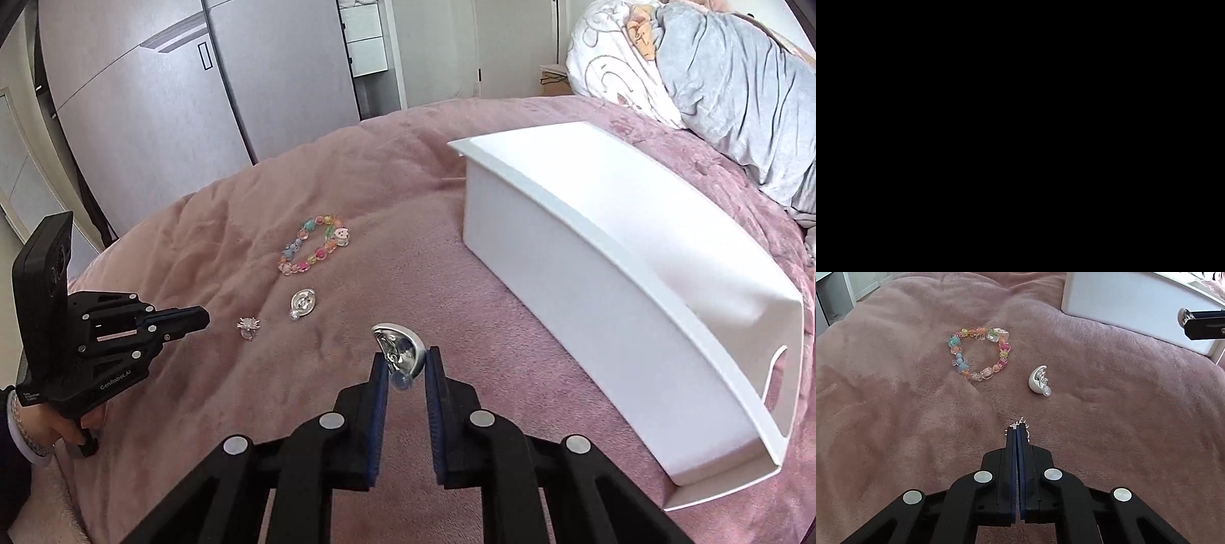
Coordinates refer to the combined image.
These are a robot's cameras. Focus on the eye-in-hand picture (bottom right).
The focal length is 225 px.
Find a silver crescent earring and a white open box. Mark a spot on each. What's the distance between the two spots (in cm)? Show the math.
Silver crescent earring: pixel (1039, 379), depth ≈ 20.2 cm
White open box: pixel (1136, 300), depth ≈ 25.6 cm
Offset across the image ≈ 17.9 cm
Depth offset = 25.6 - 20.2 = 5.4 cm
Straight-line distance = √(offset across the image² + depth offset²) = √(17.9² + 5.4²) = 18.7 cm
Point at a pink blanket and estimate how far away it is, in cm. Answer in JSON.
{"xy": [863, 416], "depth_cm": 15.5}
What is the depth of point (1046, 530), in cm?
11.2
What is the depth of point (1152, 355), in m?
0.246
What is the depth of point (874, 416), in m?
0.159
